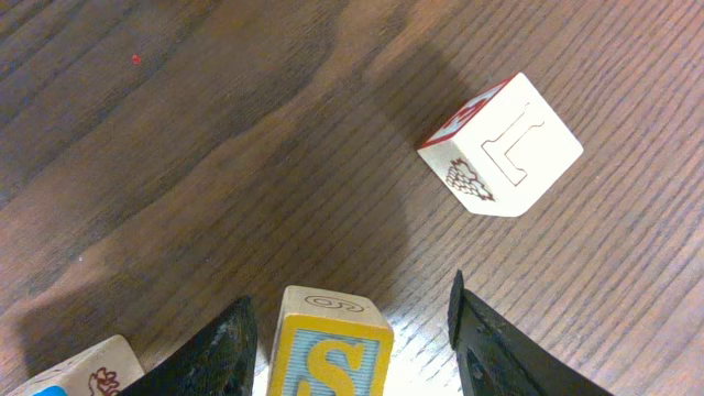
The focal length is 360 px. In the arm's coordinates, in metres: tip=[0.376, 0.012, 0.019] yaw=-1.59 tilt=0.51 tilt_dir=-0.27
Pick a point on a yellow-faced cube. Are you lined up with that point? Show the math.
Yellow-faced cube: at (331, 355)
Where the gripper would land: (347, 327)
Error right in the image ≈ -0.005 m
Error up in the image ≈ -0.006 m
Image right, in the arm's axes = (cos(yaw), sin(yaw)) = (cos(-1.59), sin(-1.59)) = (-0.019, -1.000)
Image up, in the arm's axes = (-sin(yaw), cos(yaw)) = (1.000, -0.019)
Move = error right · image right + error up · image up = -0.005 · (-0.019, -1.000) + (-0.006) · (1.000, -0.019) = (-0.006, 0.005) m
Goal = tip + move = (0.376, 0.012) + (-0.006, 0.005) = (0.370, 0.017) m
Length of the move = √((-0.006)² + 0.005²) = 0.008 m
Lined up (within 0.02 m)? 0.008 < 0.02, so yes
